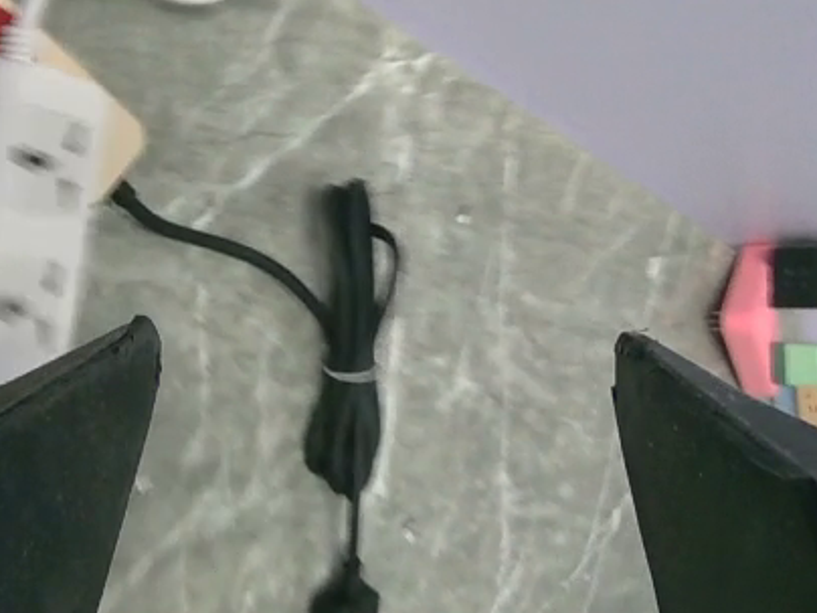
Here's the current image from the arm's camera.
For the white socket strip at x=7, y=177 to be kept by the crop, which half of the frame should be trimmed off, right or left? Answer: right
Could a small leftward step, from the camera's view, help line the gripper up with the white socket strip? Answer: yes
